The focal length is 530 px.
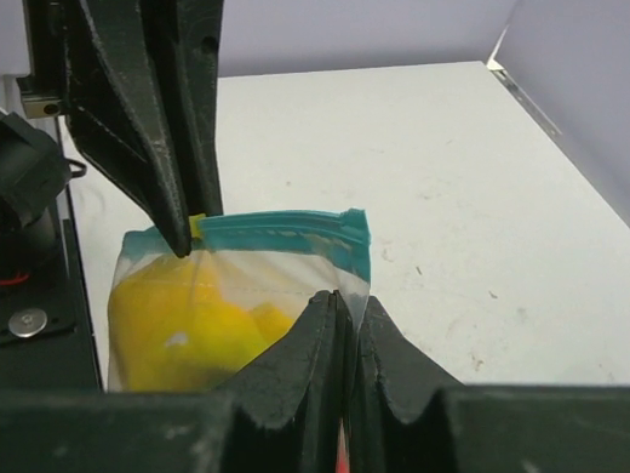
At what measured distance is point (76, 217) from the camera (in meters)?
0.582

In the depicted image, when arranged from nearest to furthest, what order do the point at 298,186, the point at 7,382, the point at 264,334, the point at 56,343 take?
1. the point at 264,334
2. the point at 7,382
3. the point at 56,343
4. the point at 298,186

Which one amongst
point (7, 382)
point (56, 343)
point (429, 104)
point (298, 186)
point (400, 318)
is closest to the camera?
point (7, 382)

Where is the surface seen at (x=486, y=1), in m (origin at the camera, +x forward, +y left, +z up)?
(0.869, -0.291, 0.398)

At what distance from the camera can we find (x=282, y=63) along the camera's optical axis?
0.827m

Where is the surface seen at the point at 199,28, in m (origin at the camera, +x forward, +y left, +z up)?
(0.206, 0.044, 0.080)

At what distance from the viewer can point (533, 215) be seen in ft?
2.317

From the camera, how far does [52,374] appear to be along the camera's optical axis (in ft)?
1.522

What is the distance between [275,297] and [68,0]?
0.428 feet

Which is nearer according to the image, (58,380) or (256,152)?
(58,380)

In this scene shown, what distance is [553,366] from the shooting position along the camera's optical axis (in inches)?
21.80

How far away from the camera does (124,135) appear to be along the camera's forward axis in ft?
0.719

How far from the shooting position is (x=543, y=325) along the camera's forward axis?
588 millimetres

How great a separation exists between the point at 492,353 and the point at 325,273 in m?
0.448

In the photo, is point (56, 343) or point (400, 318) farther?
point (400, 318)

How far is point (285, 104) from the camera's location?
30.25 inches

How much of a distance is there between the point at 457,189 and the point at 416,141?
104 millimetres

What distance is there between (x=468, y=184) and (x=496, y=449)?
2.382ft

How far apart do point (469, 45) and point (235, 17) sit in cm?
43.8

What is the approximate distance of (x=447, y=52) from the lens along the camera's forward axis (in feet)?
3.058

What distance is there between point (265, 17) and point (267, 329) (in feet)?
2.175

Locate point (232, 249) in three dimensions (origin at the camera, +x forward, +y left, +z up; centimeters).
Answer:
(20.1, 3.1, -0.5)

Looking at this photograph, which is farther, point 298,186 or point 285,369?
point 298,186
